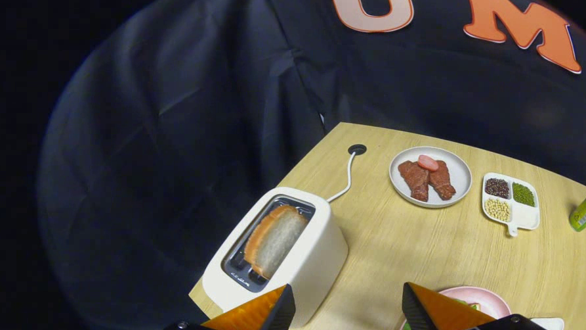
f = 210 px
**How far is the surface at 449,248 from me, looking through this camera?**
29.3 centimetres

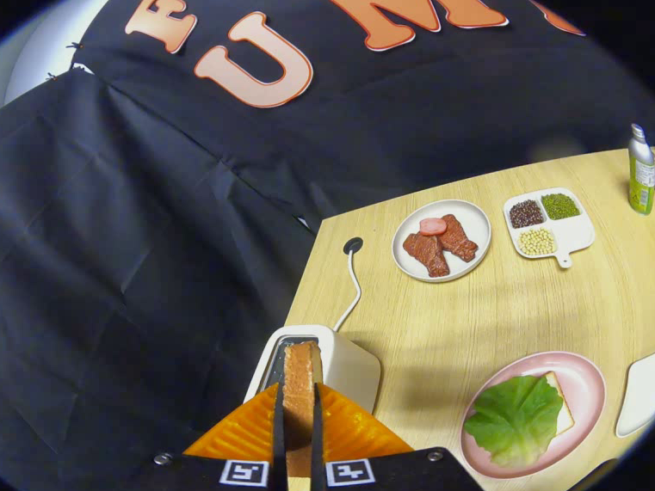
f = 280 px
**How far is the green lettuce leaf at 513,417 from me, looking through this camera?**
21.9 centimetres

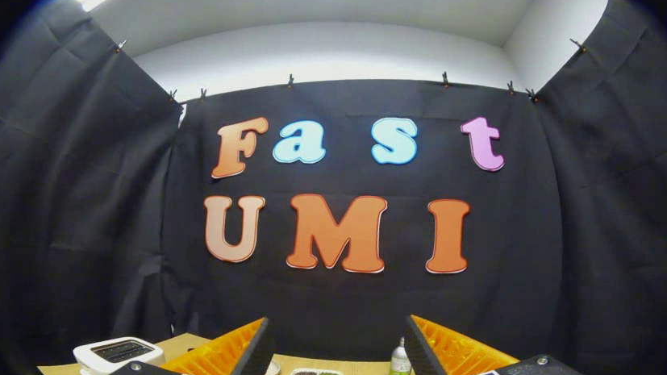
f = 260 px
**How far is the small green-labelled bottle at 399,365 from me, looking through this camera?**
51.5 centimetres

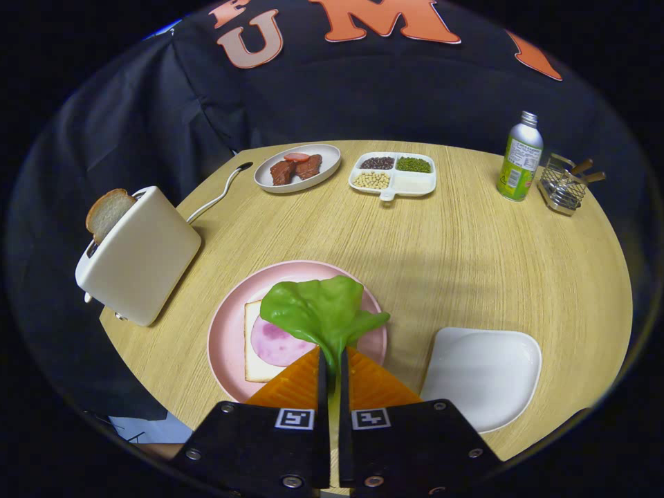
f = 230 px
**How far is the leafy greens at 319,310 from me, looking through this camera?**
15.9 centimetres

